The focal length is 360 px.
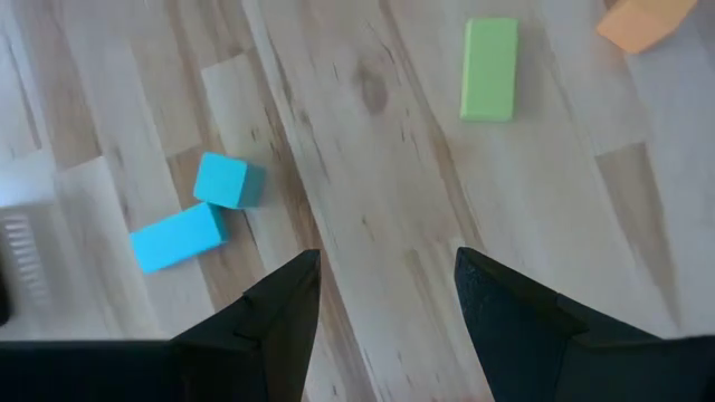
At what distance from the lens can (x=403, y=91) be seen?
238 millimetres

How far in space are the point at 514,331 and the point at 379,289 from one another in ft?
0.553

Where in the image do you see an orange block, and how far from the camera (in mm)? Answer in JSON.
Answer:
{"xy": [642, 22], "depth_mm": 201}

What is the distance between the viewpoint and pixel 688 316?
219 millimetres

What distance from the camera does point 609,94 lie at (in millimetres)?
225

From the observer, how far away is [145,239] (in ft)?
0.786

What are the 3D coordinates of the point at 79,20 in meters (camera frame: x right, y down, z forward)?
(-0.205, -0.135, 0.262)

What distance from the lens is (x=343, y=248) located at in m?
0.241

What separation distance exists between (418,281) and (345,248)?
0.052 meters

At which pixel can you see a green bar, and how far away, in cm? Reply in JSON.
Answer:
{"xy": [489, 67], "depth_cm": 22.0}

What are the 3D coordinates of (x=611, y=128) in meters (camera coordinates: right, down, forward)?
(0.158, -0.047, 0.225)

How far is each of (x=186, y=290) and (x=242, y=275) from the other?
1.71 inches

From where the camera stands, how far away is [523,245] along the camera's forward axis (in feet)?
0.753

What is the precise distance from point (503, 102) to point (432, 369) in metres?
0.175

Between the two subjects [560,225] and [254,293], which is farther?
[560,225]

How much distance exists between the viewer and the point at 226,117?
0.820ft

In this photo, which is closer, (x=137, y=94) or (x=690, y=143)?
(x=690, y=143)

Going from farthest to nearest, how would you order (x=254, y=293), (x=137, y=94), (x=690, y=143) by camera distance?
1. (x=137, y=94)
2. (x=690, y=143)
3. (x=254, y=293)

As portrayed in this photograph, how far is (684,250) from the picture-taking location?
22.0cm
